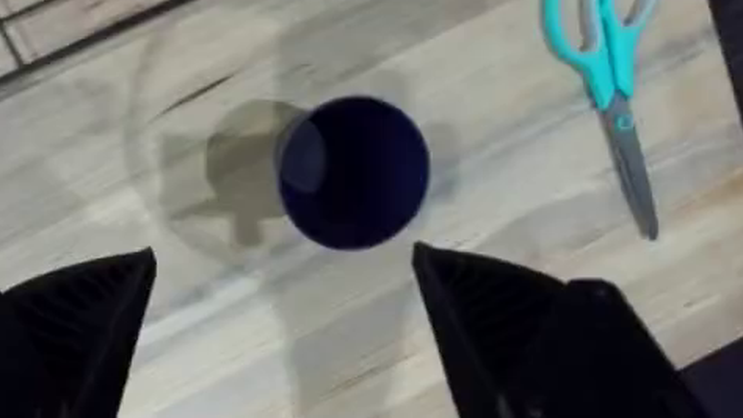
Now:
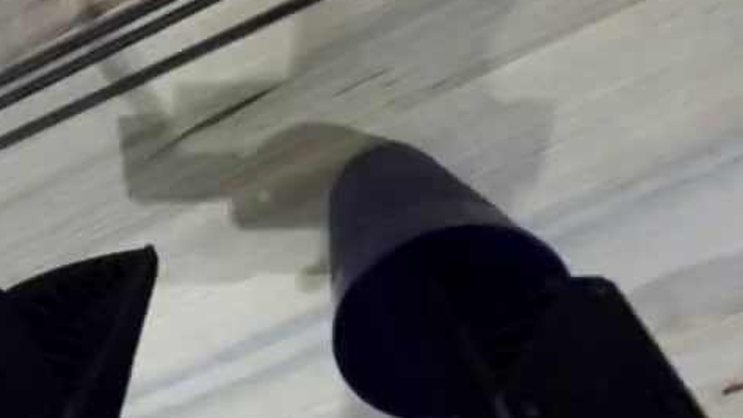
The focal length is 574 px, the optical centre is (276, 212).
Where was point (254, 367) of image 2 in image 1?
[220, 303]
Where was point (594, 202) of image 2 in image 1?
[461, 160]
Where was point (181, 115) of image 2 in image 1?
[168, 92]
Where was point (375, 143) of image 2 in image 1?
[304, 115]
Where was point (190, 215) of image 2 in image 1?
[172, 170]
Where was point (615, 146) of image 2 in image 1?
[467, 118]
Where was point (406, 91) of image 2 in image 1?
[323, 77]
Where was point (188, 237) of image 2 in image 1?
[171, 188]
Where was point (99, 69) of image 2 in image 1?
[112, 57]
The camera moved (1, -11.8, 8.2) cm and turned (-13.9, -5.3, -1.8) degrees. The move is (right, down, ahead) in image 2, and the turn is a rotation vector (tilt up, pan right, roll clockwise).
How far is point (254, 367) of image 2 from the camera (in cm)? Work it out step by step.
Match in image 1: (220, 303)
Lens distortion: small
With the camera's turn undone = (220, 303) rotated by (13.9, 5.3, 1.8) degrees = (273, 162)
Shift in y = 162 − 367 = -205 px
Pixels from centre = 162 − 212 = -50 px
Depth = (focal length × move down − pixels from centre × move ahead) ÷ shift = (574 × (-11.8) − (-50) × 8.2) ÷ (-205) = (-6773.2 − (-410)) ÷ (-205) = -6363.2 ÷ (-205) = 31.0 cm
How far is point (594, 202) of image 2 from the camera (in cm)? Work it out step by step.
Match in image 1: (461, 160)
Lens distortion: small
With the camera's turn undone = (461, 160) rotated by (13.9, 5.3, 1.8) degrees = (538, 16)
Shift in y = 16 − 202 = -186 px
Pixels from centre = 16 − 212 = -196 px
Depth = (focal length × move down − pixels from centre × move ahead) ÷ shift = (574 × (-11.8) − (-196) × 8.2) ÷ (-186) = (-6773.2 − (-1607.2)) ÷ (-186) = -5166 ÷ (-186) = 27.8 cm
